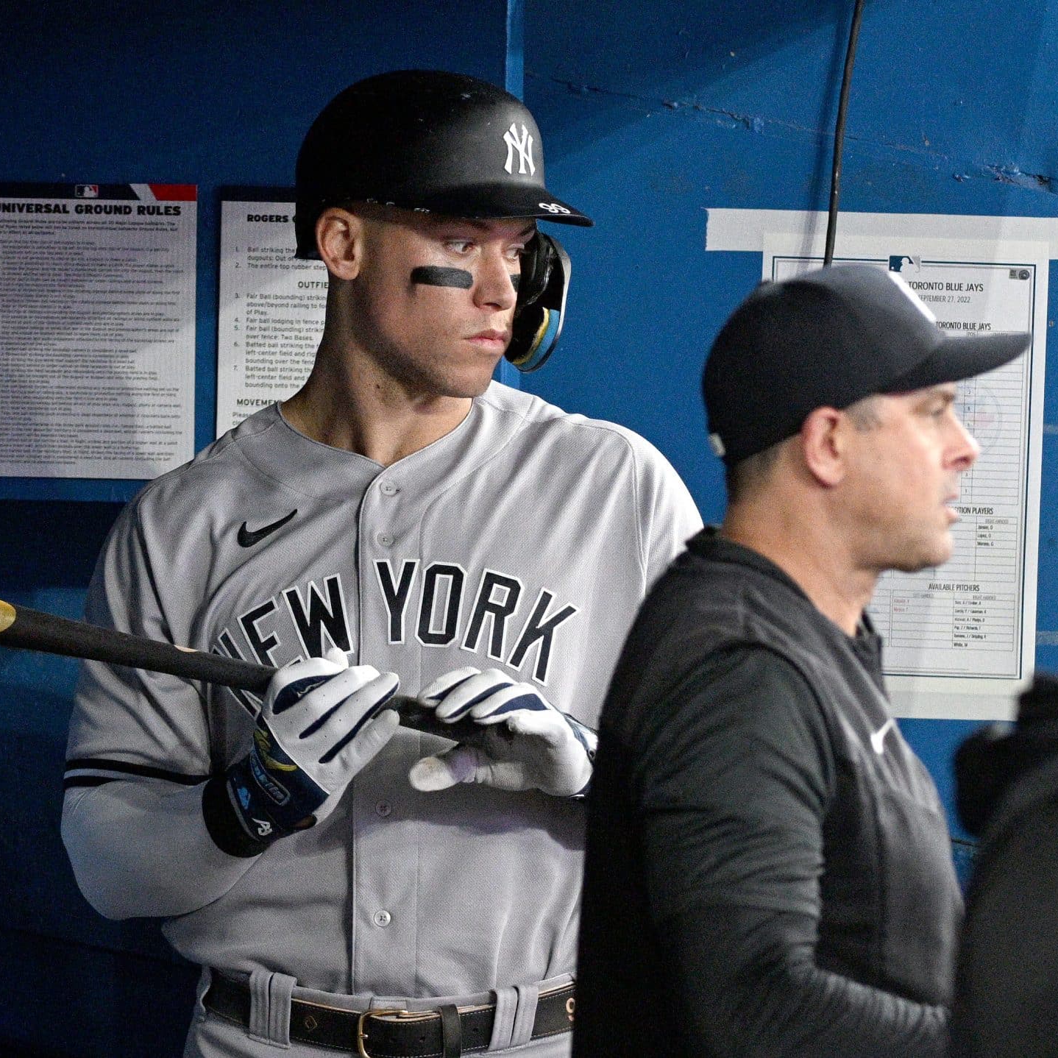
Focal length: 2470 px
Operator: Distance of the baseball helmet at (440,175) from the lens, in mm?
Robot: 2302 millimetres
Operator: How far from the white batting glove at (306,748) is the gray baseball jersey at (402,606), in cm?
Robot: 22.3 centimetres
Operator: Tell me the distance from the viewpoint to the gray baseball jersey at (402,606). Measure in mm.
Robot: 2348 millimetres
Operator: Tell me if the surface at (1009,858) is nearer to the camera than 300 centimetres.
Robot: Yes
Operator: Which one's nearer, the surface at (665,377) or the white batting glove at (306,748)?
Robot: The white batting glove at (306,748)
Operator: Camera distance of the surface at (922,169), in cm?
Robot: 301.8 centimetres
